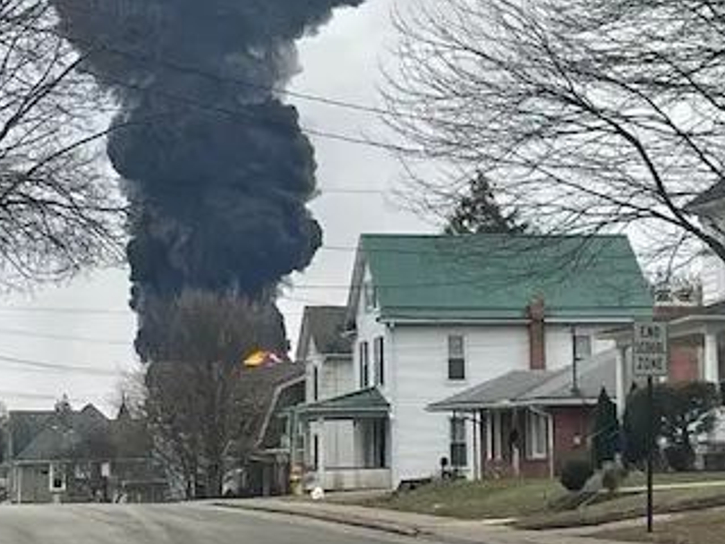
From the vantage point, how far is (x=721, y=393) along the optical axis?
165ft

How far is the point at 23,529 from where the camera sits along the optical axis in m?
34.0

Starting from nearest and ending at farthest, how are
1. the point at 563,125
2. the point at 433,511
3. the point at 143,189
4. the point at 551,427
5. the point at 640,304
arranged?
the point at 563,125, the point at 433,511, the point at 551,427, the point at 640,304, the point at 143,189

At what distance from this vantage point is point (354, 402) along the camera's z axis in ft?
223

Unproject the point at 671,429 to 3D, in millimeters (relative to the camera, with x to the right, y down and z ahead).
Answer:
(6985, 3552, 46999)

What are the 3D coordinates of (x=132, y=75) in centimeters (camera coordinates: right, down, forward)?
(-464, -395, 4117)

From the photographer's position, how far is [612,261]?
6403 centimetres

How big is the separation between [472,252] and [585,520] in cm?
569

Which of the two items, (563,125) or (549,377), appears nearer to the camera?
(563,125)

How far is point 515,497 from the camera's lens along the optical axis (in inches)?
1559

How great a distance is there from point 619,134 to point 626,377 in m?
22.4

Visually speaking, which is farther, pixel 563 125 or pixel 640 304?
pixel 640 304

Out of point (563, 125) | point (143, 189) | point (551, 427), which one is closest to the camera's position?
point (563, 125)

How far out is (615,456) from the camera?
45290 millimetres

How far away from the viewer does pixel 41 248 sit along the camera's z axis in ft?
114

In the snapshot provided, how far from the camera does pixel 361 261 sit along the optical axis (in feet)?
232

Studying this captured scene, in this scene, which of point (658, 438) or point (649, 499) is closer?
point (649, 499)

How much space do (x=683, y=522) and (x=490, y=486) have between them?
49.6 feet

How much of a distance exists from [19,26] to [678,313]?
33.8m

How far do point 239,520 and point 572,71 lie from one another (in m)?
14.6

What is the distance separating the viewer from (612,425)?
45.8 m

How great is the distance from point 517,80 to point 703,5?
8.34ft

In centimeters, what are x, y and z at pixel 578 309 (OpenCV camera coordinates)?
(716, 123, 6851)
